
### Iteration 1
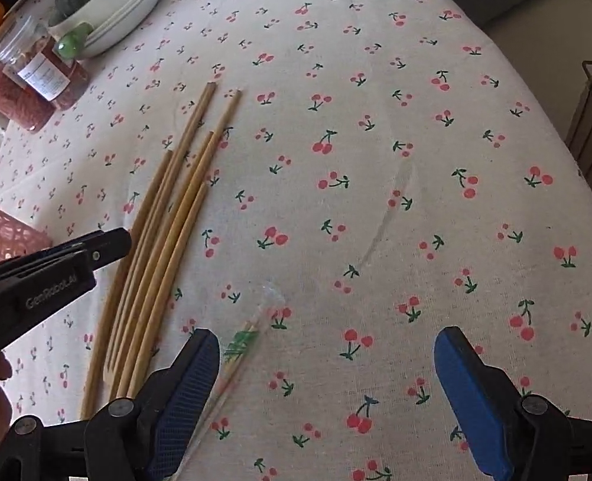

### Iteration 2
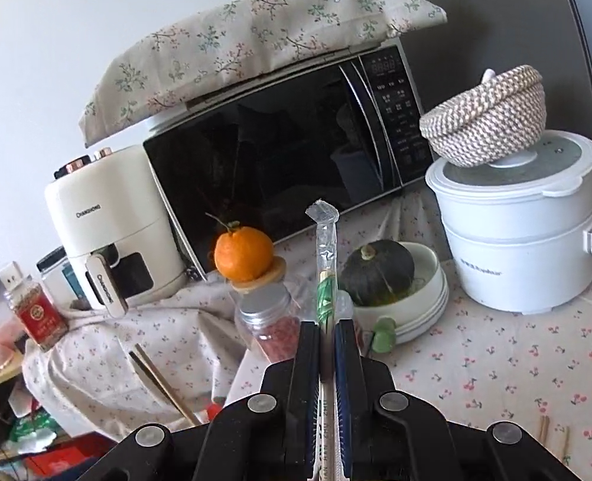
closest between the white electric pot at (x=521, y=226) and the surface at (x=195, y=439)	the surface at (x=195, y=439)
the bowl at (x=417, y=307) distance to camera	0.412 m
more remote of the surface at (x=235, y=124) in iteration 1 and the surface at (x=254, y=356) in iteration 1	the surface at (x=235, y=124) in iteration 1
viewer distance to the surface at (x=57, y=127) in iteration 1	0.341 m
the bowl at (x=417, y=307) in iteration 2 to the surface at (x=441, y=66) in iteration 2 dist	0.583 m
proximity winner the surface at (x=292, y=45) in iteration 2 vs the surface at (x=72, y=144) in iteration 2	the surface at (x=292, y=45) in iteration 2
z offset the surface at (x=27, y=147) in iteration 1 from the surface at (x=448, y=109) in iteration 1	0.164 m
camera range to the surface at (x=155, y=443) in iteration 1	0.068 m
